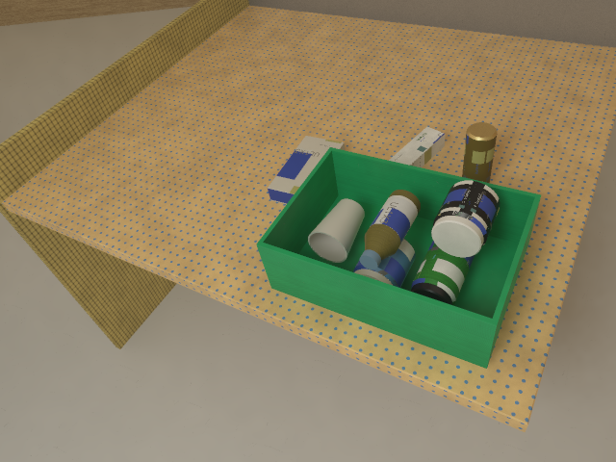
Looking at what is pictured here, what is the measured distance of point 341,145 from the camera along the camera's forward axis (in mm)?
1081

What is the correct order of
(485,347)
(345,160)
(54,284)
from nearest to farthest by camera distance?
(485,347), (345,160), (54,284)

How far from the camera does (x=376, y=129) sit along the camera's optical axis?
116.1 cm

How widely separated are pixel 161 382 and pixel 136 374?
9.4 centimetres

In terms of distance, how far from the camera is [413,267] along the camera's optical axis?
87.6 cm

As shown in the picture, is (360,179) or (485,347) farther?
(360,179)

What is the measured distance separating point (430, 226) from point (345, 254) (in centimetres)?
17.4

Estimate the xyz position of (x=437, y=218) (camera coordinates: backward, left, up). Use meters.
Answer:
(-0.768, -0.199, 0.019)

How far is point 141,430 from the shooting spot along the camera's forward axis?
4.810 feet

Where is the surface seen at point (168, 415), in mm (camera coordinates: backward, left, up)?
(-1485, 406, -540)

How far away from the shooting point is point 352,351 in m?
0.79

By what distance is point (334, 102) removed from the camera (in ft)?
4.14

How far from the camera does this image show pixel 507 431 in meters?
1.30

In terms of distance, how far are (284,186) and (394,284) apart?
342 mm

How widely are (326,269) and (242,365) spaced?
905 mm

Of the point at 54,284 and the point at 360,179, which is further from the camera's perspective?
the point at 54,284

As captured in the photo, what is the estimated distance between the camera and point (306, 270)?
0.79m

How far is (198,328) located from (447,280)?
1.10 metres

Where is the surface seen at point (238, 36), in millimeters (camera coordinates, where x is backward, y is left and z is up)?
(-1590, 219, 614)

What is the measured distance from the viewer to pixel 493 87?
120.5 cm

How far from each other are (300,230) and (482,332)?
1.233 feet

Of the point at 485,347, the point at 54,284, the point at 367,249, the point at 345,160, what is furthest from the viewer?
the point at 54,284
